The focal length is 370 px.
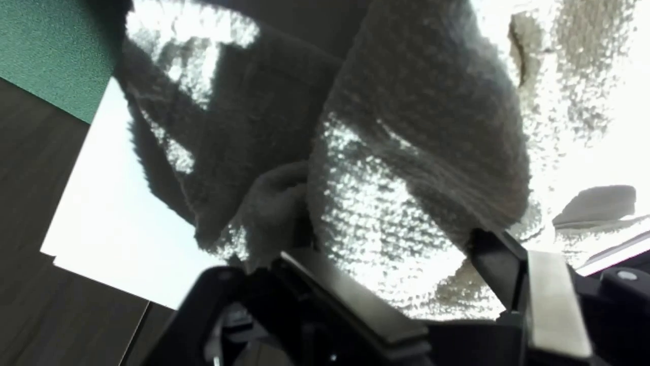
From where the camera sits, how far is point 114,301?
0.61 metres

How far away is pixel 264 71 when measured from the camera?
5.18 inches

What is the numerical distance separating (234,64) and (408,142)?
6.5cm

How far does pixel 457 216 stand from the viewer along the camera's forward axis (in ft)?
0.42

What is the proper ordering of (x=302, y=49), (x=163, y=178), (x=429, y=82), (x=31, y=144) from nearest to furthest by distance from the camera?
(x=429, y=82) → (x=302, y=49) → (x=163, y=178) → (x=31, y=144)

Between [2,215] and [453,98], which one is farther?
[2,215]

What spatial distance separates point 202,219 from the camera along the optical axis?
165 mm

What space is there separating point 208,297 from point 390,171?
0.217ft

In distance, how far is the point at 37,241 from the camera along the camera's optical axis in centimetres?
59.2

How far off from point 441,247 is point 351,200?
39mm

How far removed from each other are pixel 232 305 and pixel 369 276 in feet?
0.18

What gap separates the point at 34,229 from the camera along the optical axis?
1.962 ft

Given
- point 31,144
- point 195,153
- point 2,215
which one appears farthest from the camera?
point 31,144

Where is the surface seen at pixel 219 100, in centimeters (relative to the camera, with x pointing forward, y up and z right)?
(13.7, 3.1, -4.0)

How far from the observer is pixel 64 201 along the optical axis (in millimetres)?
186

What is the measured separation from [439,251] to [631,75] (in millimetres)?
86

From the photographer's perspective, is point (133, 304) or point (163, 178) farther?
point (133, 304)

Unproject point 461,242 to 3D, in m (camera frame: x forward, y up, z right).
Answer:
(0.133, -0.021, 0.048)

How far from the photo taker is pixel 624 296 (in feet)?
0.30

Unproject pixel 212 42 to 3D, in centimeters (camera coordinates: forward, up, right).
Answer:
(12.4, 4.7, -3.8)

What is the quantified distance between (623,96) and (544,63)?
0.03 metres

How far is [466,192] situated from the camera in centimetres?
12.8
